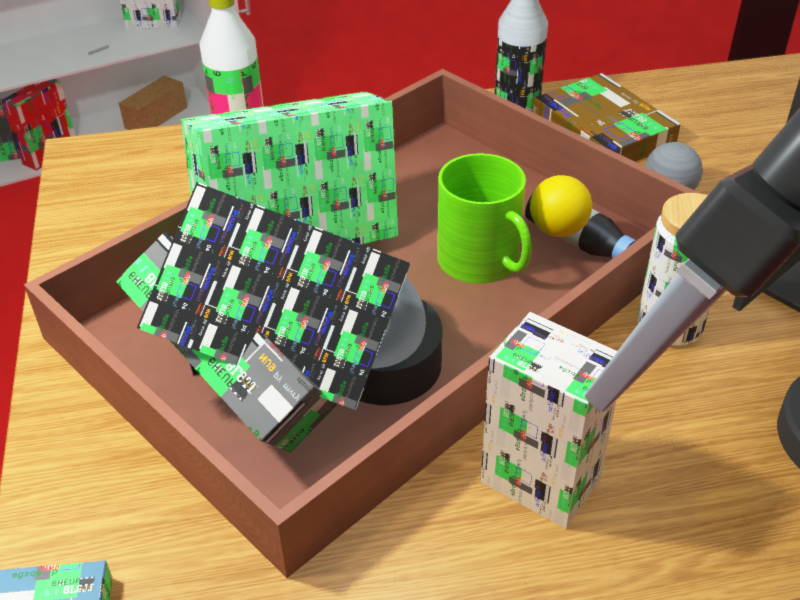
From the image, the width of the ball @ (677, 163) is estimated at 44 millimetres.
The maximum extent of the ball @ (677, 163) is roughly 62 millimetres.
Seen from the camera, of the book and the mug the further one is the mug.
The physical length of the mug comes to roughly 140 millimetres.
